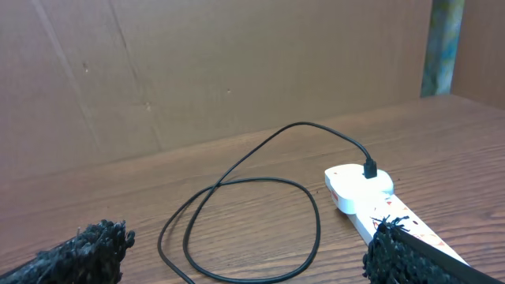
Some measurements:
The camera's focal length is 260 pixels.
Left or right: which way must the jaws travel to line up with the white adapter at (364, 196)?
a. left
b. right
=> b
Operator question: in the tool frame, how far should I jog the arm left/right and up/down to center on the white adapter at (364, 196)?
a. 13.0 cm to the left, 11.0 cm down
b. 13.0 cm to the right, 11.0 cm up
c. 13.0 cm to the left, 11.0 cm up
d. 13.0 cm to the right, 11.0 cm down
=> d
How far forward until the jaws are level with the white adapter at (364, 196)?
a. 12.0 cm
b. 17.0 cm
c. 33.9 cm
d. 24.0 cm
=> b
